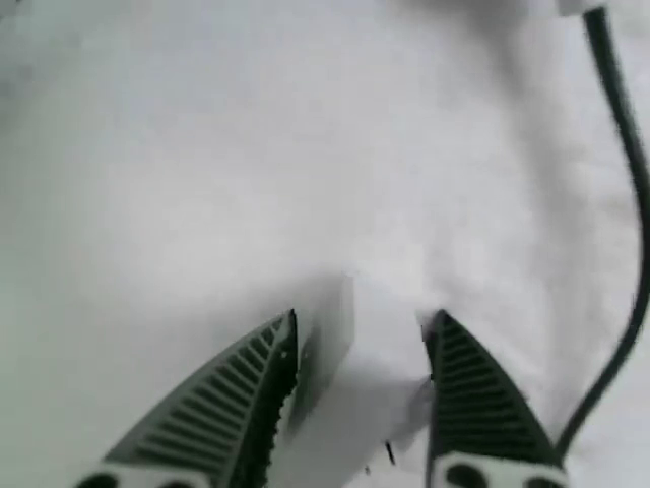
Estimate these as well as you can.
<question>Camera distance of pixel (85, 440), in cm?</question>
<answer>roughly 13.6 cm</answer>
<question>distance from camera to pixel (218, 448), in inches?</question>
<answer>roughly 3.3 in</answer>
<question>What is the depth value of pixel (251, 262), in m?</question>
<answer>roughly 0.114 m</answer>
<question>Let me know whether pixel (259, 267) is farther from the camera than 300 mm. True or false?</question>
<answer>false</answer>
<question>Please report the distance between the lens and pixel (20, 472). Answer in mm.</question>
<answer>roughly 144 mm</answer>
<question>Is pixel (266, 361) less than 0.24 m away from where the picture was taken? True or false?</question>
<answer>true</answer>
